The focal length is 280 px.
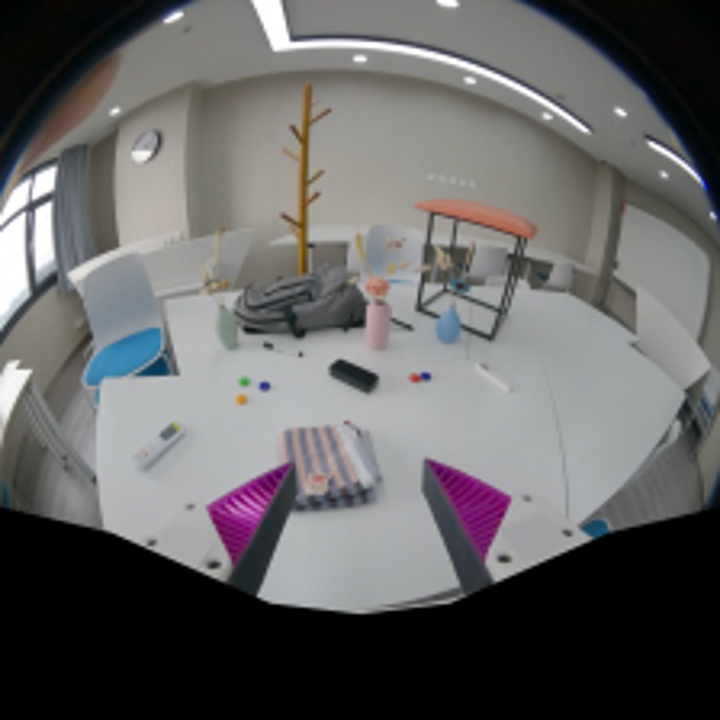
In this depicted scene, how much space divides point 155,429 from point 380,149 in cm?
288.5

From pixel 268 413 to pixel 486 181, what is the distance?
3261 mm

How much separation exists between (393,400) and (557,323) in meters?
1.107

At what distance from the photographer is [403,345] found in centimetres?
92.9

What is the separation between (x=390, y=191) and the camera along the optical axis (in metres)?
2.491

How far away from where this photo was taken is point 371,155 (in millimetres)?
2243

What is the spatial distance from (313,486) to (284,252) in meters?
2.698

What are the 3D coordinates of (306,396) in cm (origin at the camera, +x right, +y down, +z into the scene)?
(-13.6, 9.6, 70.3)

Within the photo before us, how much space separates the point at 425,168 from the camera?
2367mm

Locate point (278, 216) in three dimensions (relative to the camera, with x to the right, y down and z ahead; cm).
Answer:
(-82.4, -142.0, 247.6)

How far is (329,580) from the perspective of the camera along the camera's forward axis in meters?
0.345

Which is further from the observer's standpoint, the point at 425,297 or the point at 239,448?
the point at 425,297

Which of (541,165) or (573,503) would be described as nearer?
(573,503)

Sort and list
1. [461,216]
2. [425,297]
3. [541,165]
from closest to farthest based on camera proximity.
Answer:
[461,216]
[425,297]
[541,165]

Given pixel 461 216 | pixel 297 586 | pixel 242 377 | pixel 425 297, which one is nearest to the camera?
pixel 297 586

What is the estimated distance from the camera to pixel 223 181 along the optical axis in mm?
2129

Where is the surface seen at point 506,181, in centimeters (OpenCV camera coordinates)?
(171.3, -208.5, 246.9)

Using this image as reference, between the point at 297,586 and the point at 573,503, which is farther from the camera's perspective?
the point at 573,503

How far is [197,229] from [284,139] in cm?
123.9

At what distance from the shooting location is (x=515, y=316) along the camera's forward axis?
1.207 meters

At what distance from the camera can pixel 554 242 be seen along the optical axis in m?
2.990

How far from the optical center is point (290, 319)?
0.886m

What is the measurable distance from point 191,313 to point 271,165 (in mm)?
1990
